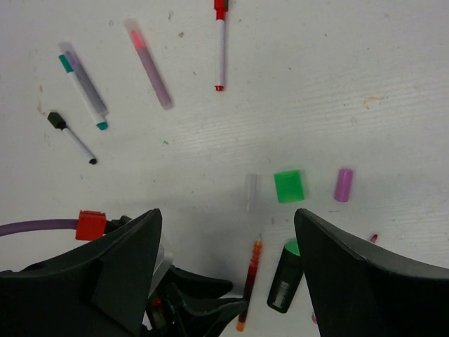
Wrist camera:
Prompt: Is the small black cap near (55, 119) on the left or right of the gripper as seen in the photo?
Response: left

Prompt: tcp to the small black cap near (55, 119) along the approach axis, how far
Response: 229mm

